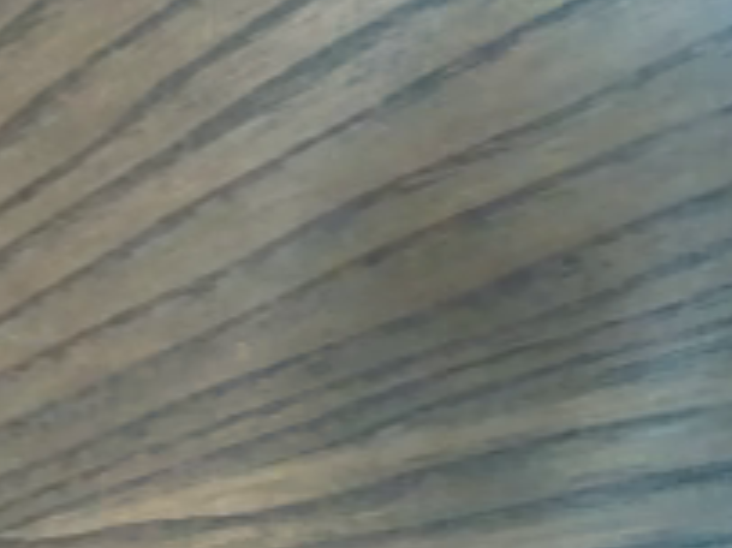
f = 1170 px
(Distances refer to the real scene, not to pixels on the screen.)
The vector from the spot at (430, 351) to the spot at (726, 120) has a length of 5.1 cm.
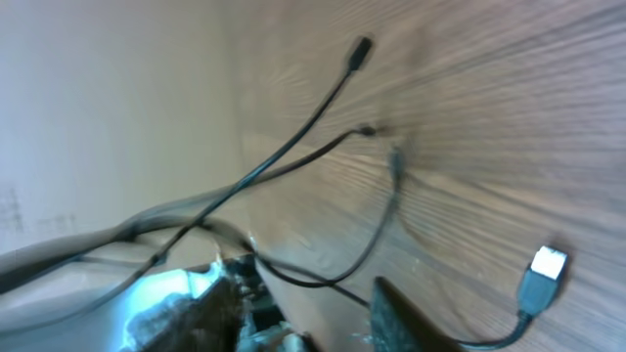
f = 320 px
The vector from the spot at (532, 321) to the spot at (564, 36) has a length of 16.1 cm.
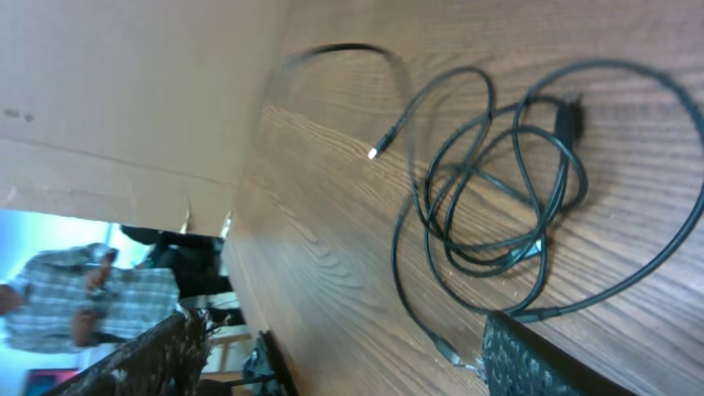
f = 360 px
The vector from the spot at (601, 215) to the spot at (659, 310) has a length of 6.4 cm.
